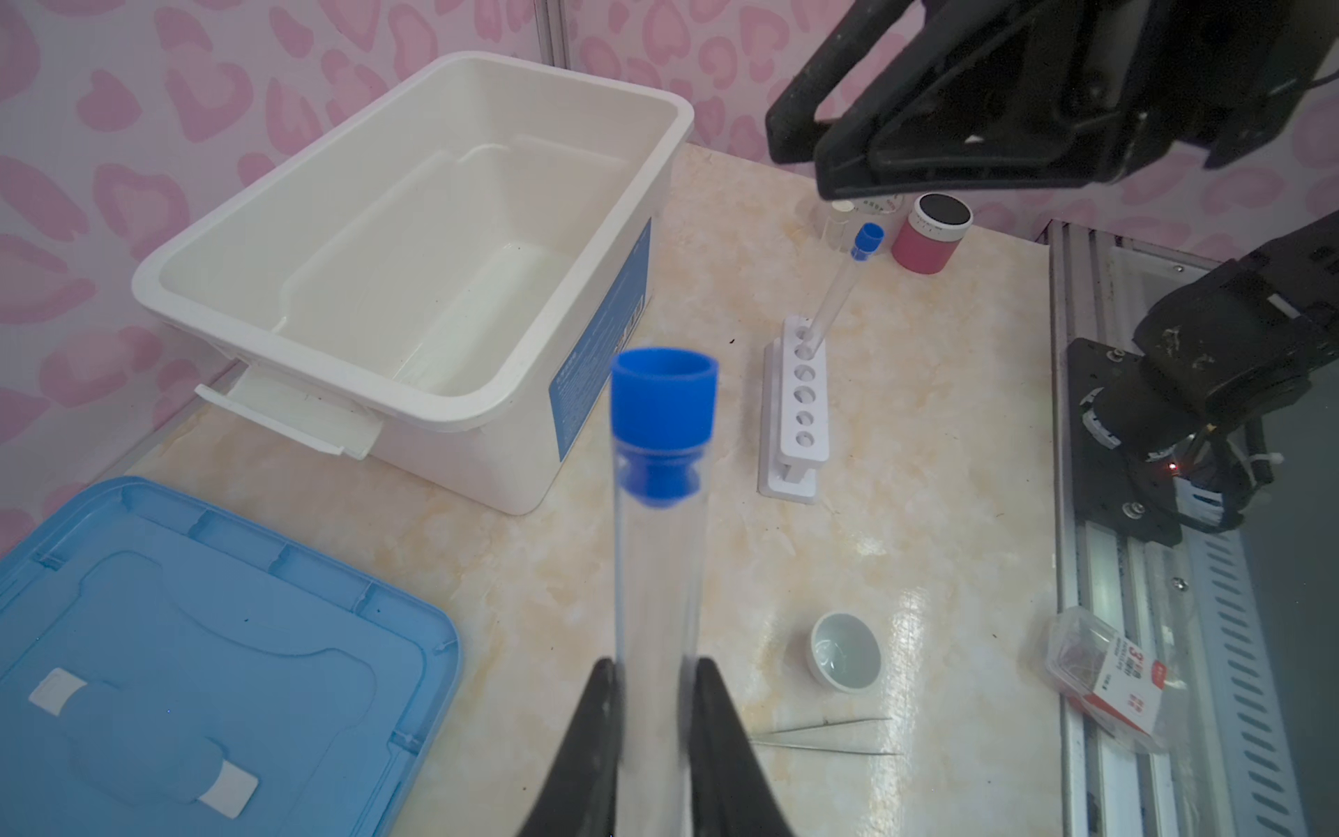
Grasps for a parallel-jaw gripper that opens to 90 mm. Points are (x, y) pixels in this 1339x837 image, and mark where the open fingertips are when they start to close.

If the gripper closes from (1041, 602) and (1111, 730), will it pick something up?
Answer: No

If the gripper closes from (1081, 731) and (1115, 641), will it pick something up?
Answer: Yes

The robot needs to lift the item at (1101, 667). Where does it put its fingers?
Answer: [[1020, 658], [1169, 762]]

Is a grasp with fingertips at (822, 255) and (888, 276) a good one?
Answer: Yes

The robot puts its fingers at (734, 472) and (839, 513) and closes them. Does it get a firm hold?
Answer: No

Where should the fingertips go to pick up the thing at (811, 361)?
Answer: [[828, 277], [869, 291]]

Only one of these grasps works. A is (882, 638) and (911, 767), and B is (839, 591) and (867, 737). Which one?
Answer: B

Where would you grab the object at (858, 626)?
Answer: [[805, 606], [860, 714]]

